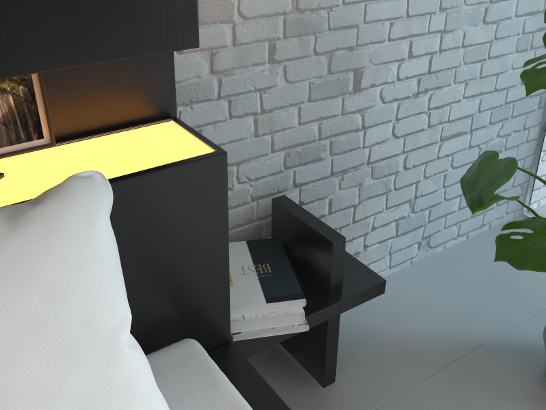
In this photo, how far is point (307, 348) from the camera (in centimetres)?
165

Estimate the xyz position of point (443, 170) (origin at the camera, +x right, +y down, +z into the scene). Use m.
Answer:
(0.56, -0.11, 2.01)

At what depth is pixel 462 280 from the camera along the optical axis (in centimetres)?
205

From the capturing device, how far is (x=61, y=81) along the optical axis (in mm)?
1078

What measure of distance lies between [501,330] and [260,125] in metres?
0.97

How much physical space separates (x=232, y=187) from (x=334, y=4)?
520 mm

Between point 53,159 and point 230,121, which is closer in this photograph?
point 53,159

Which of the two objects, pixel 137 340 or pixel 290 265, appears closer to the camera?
pixel 137 340

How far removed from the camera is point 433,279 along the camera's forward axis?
6.75ft

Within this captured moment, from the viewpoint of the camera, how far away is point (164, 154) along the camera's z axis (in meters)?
1.07

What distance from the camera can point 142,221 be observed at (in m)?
1.04

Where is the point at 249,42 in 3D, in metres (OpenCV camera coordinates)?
(-0.05, -0.37, 1.36)

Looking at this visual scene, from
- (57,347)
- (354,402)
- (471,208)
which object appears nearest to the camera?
(57,347)

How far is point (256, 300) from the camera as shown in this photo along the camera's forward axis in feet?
4.43

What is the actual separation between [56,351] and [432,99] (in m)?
1.40

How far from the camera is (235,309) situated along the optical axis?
1333 millimetres

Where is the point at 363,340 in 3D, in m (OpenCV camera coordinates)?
(0.26, 0.39, 1.80)

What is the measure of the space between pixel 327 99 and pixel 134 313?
77 cm

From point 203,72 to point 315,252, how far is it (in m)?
0.51

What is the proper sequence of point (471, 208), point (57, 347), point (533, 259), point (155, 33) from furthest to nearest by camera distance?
point (533, 259), point (471, 208), point (155, 33), point (57, 347)

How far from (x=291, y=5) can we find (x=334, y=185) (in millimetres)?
557

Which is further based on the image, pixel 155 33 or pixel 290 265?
pixel 290 265

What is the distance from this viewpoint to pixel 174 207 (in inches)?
42.0
